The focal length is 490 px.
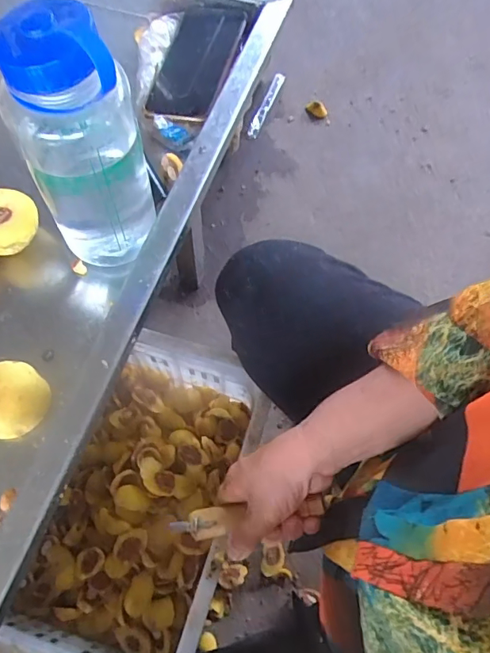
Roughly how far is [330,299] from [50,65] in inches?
11.74

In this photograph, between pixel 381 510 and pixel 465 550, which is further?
pixel 381 510

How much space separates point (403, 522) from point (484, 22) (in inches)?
52.49

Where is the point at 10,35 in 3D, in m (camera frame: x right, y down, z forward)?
(-0.143, -0.177, 0.293)

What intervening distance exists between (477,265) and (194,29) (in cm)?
64.7

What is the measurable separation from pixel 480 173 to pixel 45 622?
108.4 cm

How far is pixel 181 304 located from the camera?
889 millimetres

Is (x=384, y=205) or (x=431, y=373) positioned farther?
(x=384, y=205)

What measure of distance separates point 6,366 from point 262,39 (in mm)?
419

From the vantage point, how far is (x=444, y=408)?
1.109ft

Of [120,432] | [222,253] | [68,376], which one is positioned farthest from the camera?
[222,253]

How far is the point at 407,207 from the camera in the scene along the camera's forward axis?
1004 mm

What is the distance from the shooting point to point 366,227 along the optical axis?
38.71 inches

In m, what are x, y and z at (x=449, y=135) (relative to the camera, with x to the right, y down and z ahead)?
(0.436, -0.408, 1.077)

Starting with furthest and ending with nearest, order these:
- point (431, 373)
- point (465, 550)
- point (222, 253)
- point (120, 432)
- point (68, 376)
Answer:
point (222, 253)
point (120, 432)
point (68, 376)
point (431, 373)
point (465, 550)

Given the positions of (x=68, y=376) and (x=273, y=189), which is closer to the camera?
(x=68, y=376)

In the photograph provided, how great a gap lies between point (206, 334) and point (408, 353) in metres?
0.545

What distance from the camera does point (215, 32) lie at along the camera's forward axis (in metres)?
0.563

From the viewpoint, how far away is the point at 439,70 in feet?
3.755

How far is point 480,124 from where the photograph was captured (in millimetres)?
1089

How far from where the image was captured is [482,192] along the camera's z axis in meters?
1.015

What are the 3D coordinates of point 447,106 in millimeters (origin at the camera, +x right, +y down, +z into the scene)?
(443, -482, 1108)

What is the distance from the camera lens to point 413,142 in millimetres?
1069
